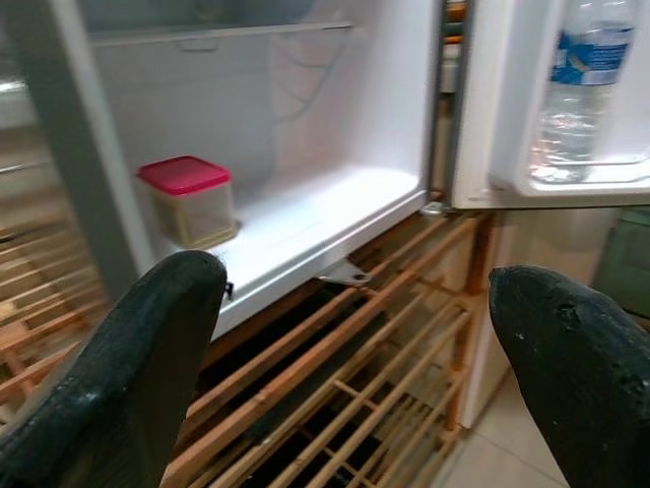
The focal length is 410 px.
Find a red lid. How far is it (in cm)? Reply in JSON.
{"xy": [186, 174], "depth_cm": 39.2}
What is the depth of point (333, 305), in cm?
38.0
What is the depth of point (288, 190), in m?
0.523
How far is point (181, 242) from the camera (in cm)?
39.0
